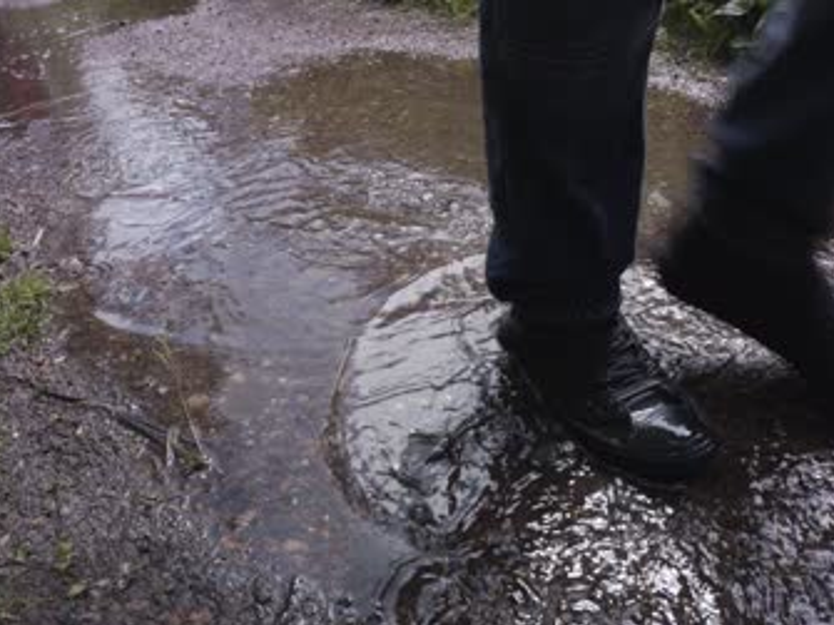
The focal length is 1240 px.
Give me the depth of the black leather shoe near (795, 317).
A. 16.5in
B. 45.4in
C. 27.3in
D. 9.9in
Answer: B.
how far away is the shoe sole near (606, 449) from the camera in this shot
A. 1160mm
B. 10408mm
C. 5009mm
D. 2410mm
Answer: A.
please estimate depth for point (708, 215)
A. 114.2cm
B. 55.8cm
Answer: A.
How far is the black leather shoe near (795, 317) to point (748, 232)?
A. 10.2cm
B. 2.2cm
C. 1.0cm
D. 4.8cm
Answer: A.
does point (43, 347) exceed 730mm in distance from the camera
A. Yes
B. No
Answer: A.
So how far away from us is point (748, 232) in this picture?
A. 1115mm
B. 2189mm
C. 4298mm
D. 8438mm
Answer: A.
